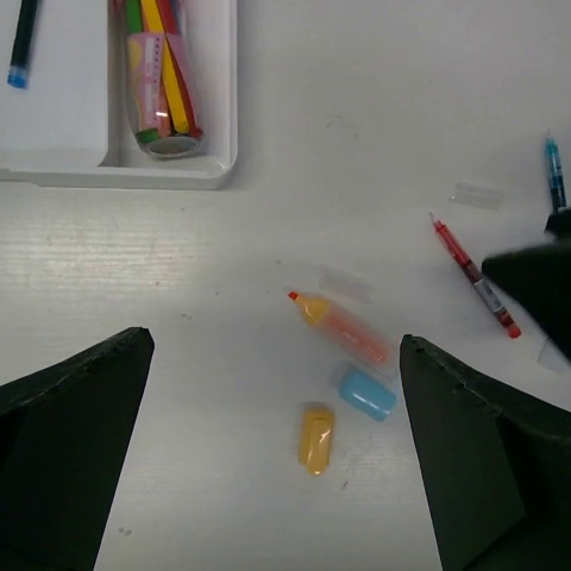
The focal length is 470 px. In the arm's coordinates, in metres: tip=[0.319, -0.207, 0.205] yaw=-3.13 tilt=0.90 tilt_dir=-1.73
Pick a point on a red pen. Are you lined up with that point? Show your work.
Red pen: pixel (459, 255)
Going straight down, the gripper lands at: (230, 313)
Offset right in the picture ≈ 0.178 m
Offset up in the picture ≈ 0.045 m
Picture right, in the arm's axes = (cos(yaw), sin(yaw)) = (cos(-3.13), sin(-3.13)) = (-1.000, -0.012)
Picture up, in the arm's axes = (-sin(yaw), cos(yaw)) = (0.012, -1.000)
Move = offset right × picture right + offset up × picture up = 0.178 × (-1.000, -0.012) + 0.045 × (0.012, -1.000) = (-0.177, -0.047) m
Goal = tip + move = (0.319, -0.207) + (-0.177, -0.047) = (0.142, -0.254) m
Distance to move = √((-0.177)² + (-0.047)²) = 0.183 m
Lined up (within 0.02 m)? 0.183 ≥ 0.02, so no
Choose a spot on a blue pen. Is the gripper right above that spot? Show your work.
Blue pen: pixel (551, 149)
Going straight down, the gripper lands at: (230, 313)
Offset right in the picture ≈ 0.257 m
Offset up in the picture ≈ 0.132 m
Picture right, in the arm's axes = (cos(yaw), sin(yaw)) = (cos(-3.13), sin(-3.13)) = (-1.000, -0.012)
Picture up, in the arm's axes = (-sin(yaw), cos(yaw)) = (0.012, -1.000)
Move = offset right × picture right + offset up × picture up = 0.257 × (-1.000, -0.012) + 0.132 × (0.012, -1.000) = (-0.255, -0.135) m
Goal = tip + move = (0.319, -0.207) + (-0.255, -0.135) = (0.064, -0.342) m
Distance to move = √((-0.255)² + (-0.135)²) = 0.289 m
Lined up (within 0.02 m)? 0.289 ≥ 0.02, so no
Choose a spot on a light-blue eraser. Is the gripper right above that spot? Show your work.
Light-blue eraser: pixel (361, 389)
Going straight down, the gripper lands at: (230, 313)
Offset right in the picture ≈ 0.094 m
Offset up in the picture ≈ -0.056 m
Picture right, in the arm's axes = (cos(yaw), sin(yaw)) = (cos(-3.13), sin(-3.13)) = (-1.000, -0.012)
Picture up, in the arm's axes = (-sin(yaw), cos(yaw)) = (0.012, -1.000)
Move = offset right × picture right + offset up × picture up = 0.094 × (-1.000, -0.012) + (-0.056) × (0.012, -1.000) = (-0.095, 0.055) m
Goal = tip + move = (0.319, -0.207) + (-0.095, 0.055) = (0.224, -0.152) m
Distance to move = √((-0.095)² + 0.055²) = 0.110 m
Lined up (within 0.02 m)? 0.110 ≥ 0.02, so no
